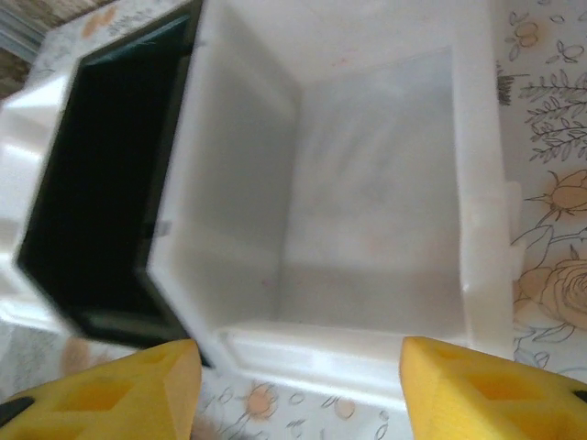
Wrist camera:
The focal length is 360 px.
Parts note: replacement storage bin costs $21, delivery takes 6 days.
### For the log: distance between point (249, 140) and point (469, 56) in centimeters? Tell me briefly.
Looks like 10.8 centimeters.

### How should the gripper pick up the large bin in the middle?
Pinch one side wall at the rim with light force and lift slowly so the plastic doesn't flex or tip.

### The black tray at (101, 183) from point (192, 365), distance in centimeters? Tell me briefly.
approx 19.2 centimeters

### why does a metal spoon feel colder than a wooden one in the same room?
Metal conducts heat away from your hand faster, so it feels colder even at the same temperature.

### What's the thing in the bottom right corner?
A yellow gripper finger

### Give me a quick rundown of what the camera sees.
Open rectangular plastic bins sit side by side on a floral-patterned cloth, with a black one between two white ones. The big white bin in the middle looks empty. Two yellow gripper fingers show at the bottom edge.

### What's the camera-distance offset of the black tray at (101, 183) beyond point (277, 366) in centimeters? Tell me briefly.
9.3 centimeters.

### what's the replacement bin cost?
$21

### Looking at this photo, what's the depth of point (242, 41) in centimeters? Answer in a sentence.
Its depth is about 17.8 centimeters.

